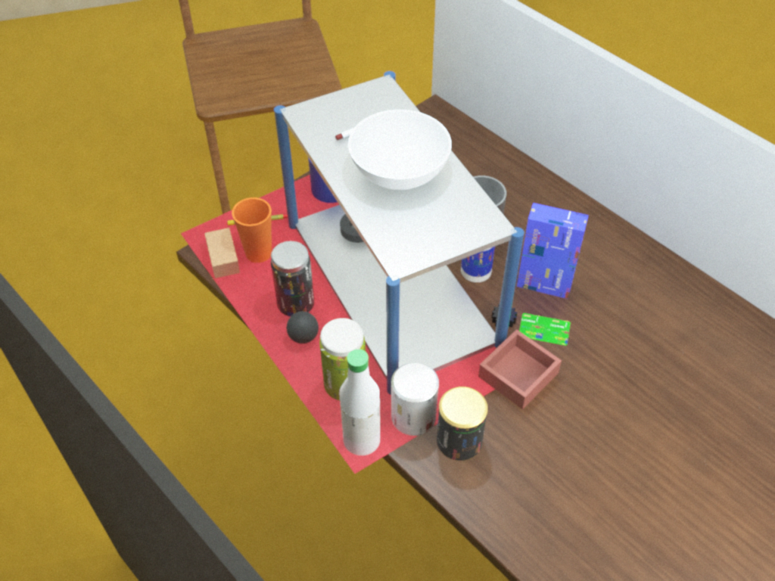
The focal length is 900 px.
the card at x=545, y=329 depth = 5.3 feet
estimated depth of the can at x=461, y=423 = 4.5 feet
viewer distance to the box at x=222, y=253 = 5.5 feet
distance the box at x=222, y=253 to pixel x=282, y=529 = 3.0 feet
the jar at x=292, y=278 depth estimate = 5.1 feet
